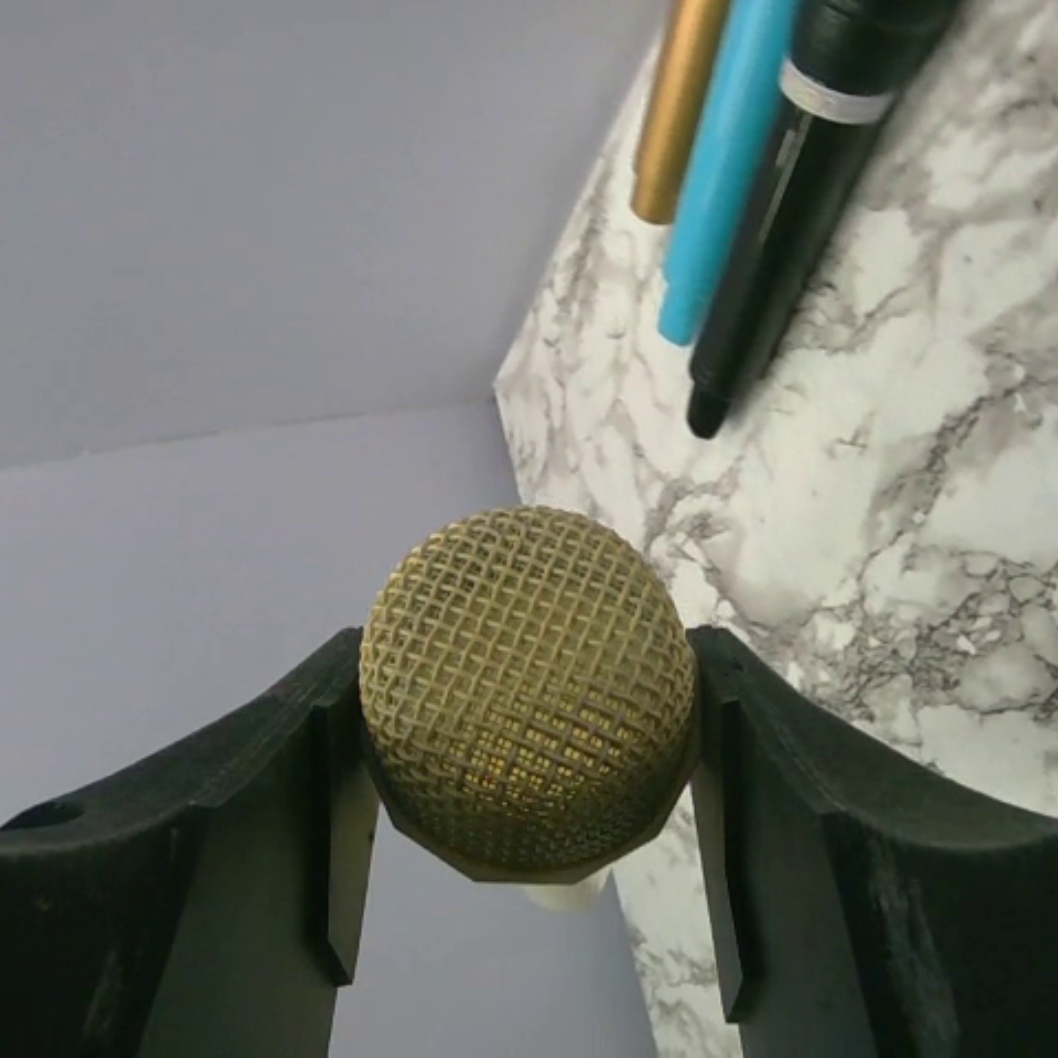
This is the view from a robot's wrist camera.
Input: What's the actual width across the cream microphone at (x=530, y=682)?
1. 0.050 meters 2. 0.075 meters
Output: 1
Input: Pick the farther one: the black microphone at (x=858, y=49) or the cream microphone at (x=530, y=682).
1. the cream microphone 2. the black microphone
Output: 2
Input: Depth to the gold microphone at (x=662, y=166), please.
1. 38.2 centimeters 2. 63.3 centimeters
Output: 1
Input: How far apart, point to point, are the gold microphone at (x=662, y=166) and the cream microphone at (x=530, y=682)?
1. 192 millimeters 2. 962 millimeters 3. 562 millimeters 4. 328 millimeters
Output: 4
